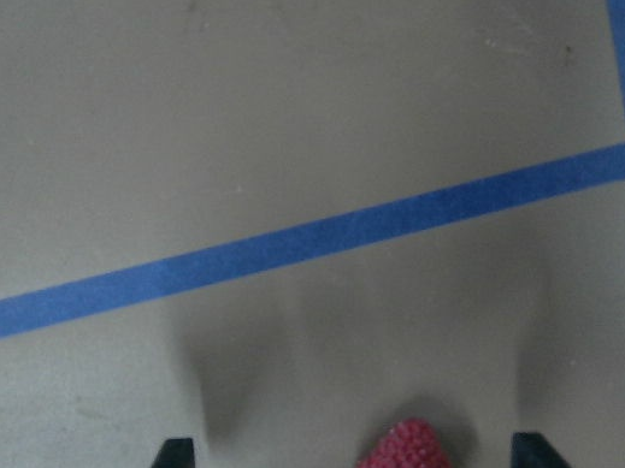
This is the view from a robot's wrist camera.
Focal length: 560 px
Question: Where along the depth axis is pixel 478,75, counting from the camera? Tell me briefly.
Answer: Pixel 478,75 has a depth from the camera of 0.151 m.

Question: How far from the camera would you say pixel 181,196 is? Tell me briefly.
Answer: The camera's distance to pixel 181,196 comes out to 0.147 m.

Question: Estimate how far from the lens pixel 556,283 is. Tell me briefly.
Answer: The scene depth at pixel 556,283 is 0.159 m.

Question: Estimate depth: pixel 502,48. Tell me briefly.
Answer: The z-distance from the camera to pixel 502,48 is 0.151 m.

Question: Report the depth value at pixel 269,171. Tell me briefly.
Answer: Pixel 269,171 has a depth from the camera of 0.149 m.

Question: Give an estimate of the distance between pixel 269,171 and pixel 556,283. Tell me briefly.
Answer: Straight-line distance, pixel 269,171 to pixel 556,283: 0.087 m.

